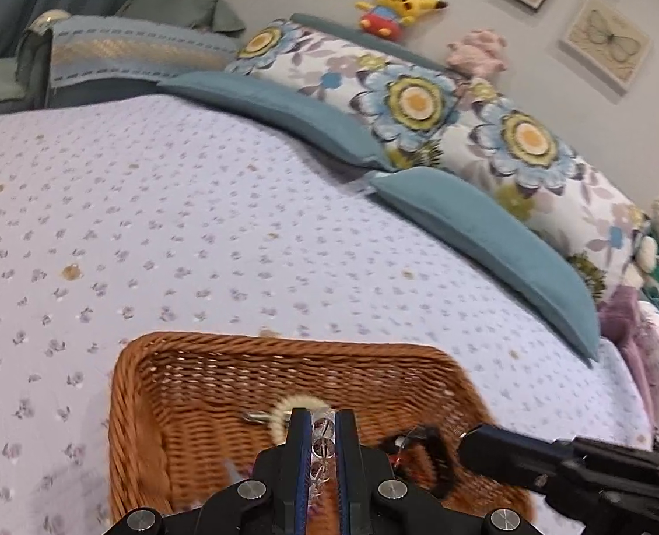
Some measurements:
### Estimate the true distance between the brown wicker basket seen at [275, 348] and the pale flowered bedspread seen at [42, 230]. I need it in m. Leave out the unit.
0.304

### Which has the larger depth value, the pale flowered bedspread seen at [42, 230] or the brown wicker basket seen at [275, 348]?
pale flowered bedspread

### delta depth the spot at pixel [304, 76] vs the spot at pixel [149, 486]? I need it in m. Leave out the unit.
0.792

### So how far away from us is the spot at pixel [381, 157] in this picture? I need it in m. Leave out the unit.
0.843

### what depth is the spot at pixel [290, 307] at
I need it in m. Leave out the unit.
0.381

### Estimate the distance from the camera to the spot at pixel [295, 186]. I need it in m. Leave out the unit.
0.667

